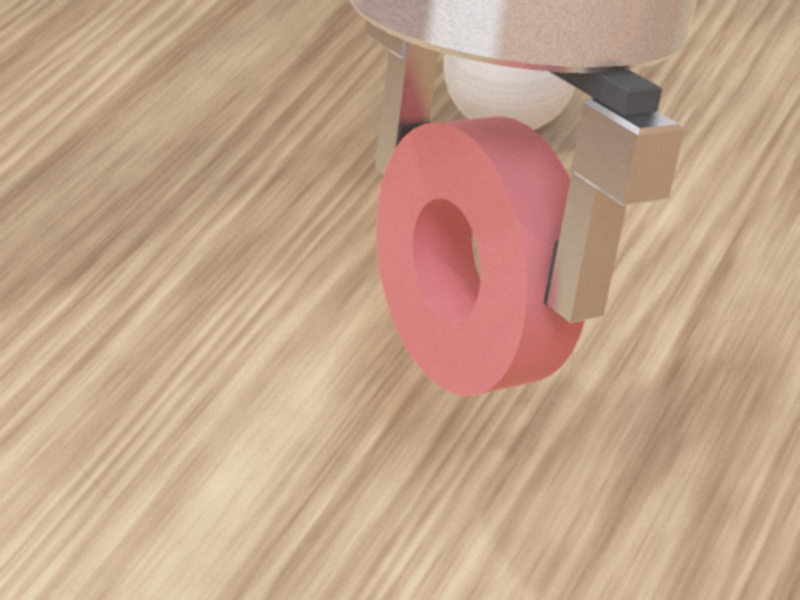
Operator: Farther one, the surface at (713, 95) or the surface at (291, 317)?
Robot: the surface at (713, 95)
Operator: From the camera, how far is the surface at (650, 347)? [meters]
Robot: 0.506 meters
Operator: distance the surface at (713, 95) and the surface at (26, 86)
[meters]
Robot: 0.298 meters
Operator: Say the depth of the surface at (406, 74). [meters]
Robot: 0.377 meters
